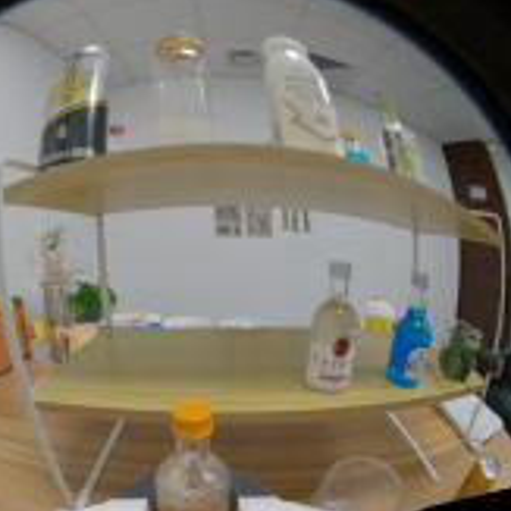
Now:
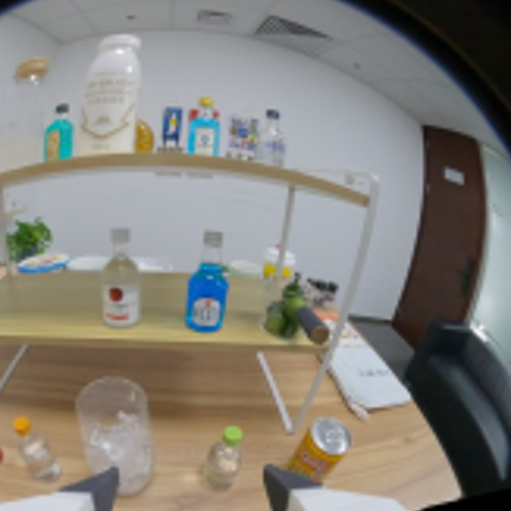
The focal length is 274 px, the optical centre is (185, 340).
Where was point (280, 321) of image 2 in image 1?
[460, 365]
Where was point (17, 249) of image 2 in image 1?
[79, 310]
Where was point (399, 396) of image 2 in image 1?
[495, 425]
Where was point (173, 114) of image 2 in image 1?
hidden
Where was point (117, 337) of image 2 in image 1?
[337, 405]
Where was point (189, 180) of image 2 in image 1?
[249, 240]
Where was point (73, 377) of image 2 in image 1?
hidden
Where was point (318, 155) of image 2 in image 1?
hidden
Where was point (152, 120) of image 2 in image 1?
hidden
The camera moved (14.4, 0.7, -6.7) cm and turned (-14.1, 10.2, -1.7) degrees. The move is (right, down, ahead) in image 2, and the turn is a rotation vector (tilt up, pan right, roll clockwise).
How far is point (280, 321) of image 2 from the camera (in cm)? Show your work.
Same point in image 1: (460, 365)
Lens distortion: too large to triangulate
Depth by eye ≈ 27.1 cm
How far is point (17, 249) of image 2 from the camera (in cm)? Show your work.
Same point in image 1: (79, 310)
Lens distortion: too large to triangulate
Depth by eye ≈ 122.1 cm
